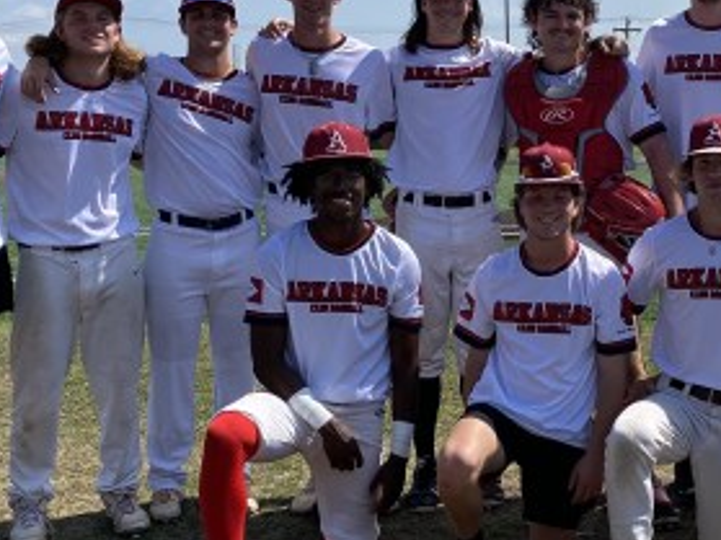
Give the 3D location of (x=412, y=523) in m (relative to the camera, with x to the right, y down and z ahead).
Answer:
(0.23, 1.10, 5.32)

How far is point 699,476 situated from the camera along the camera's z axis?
439 centimetres

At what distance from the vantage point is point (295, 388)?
4623 mm

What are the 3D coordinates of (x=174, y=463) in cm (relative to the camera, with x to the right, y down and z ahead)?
(-81, 85, 544)

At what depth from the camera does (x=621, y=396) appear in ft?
14.4

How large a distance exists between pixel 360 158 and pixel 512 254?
2.21 feet

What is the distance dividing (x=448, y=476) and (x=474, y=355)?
56 centimetres

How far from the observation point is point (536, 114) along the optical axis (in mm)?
5132

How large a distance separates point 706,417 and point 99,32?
288cm

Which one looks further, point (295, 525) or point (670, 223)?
point (295, 525)

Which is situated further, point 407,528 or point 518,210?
point 407,528

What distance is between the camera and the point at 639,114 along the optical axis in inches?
199

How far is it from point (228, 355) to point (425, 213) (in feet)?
3.47

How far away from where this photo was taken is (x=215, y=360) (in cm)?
540

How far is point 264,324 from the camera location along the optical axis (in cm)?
468

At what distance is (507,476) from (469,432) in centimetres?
170

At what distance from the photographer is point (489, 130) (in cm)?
538

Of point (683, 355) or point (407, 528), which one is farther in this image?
point (407, 528)

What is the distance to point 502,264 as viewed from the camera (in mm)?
4517

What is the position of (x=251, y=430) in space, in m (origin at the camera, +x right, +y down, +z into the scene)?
(-0.37, 0.55, 4.21)

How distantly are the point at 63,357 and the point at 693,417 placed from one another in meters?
2.56
